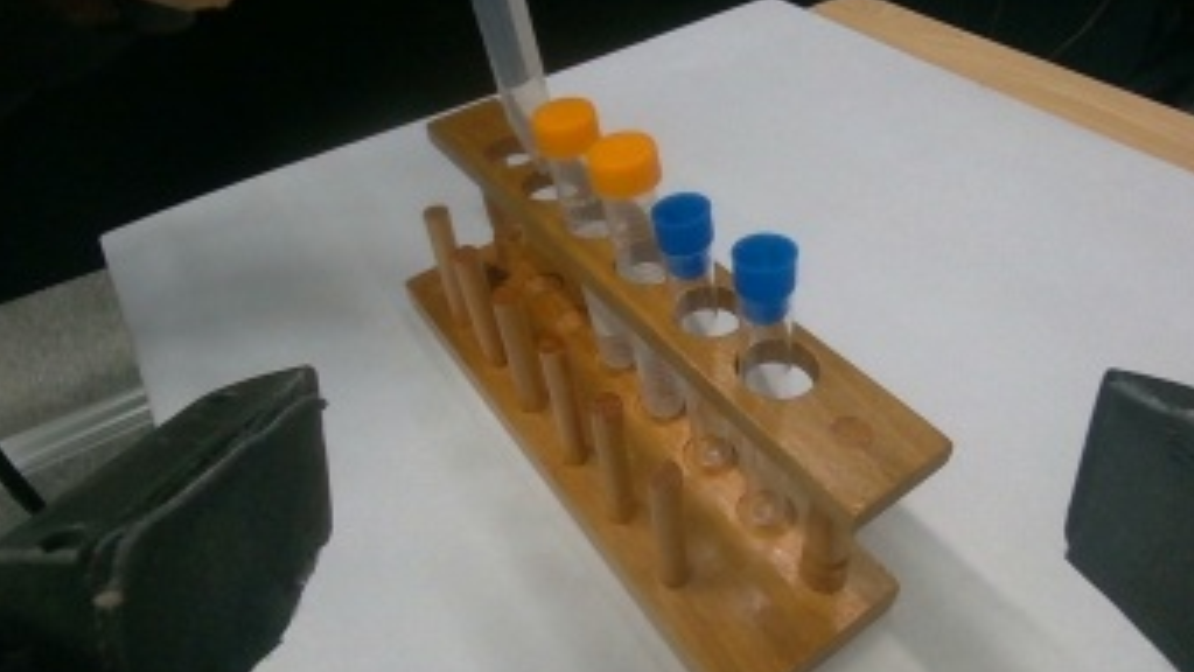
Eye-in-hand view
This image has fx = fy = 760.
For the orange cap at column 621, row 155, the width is 20 mm.
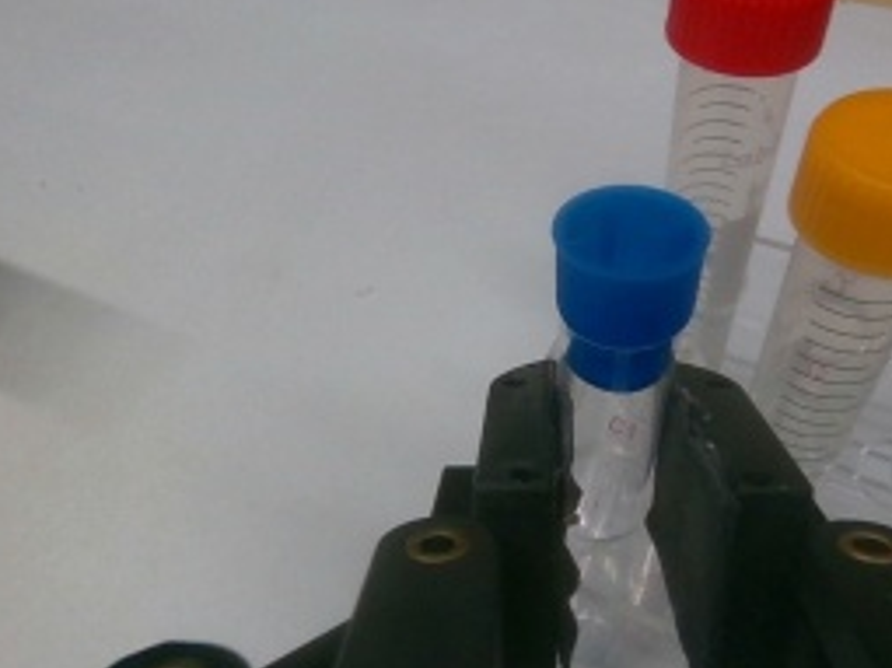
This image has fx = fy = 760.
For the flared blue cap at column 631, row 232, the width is 12 mm.
